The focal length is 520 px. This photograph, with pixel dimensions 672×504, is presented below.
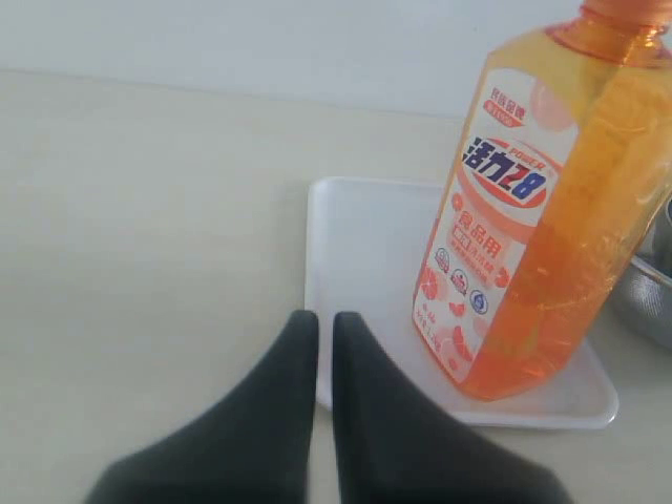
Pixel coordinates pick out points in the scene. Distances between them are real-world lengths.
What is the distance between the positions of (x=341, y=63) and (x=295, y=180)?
7.92 inches

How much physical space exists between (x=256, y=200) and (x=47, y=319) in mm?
195

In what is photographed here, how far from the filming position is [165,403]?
0.291 m

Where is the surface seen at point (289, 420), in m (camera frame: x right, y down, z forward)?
(-0.006, 0.026, 0.070)

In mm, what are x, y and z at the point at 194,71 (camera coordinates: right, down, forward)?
(-170, -191, 633)

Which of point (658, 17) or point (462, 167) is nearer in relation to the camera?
point (658, 17)

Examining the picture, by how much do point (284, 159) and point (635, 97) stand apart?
36.5 cm

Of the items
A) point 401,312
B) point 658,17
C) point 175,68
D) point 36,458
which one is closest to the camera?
point 658,17

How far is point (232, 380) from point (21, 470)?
4.34 inches

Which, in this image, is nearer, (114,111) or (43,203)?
(43,203)

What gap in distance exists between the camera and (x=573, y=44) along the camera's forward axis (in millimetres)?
228

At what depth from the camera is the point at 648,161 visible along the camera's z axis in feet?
0.724

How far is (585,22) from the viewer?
22.9cm

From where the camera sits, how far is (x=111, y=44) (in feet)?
2.012

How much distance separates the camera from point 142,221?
0.423m

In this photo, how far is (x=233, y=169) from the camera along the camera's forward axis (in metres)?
0.505

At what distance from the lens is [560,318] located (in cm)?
27.8

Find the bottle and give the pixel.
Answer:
(545, 210)
